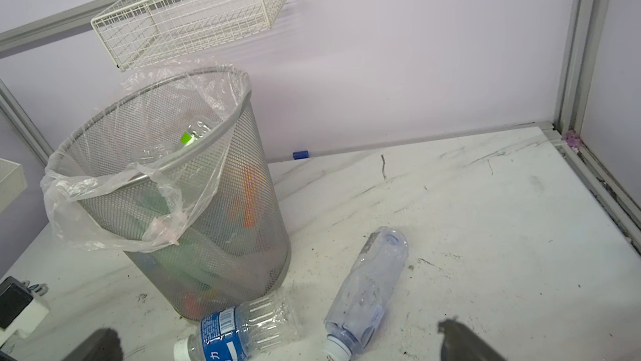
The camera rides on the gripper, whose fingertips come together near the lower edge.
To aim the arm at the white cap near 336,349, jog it 7.2 cm to the right and 27.6 cm down.
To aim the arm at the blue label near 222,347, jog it 6.1 cm to the left and 30.3 cm down.
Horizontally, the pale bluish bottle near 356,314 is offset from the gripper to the right.
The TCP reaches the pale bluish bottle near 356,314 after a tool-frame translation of 10.0 cm to the right, 25.8 cm down and 21.3 cm forward.
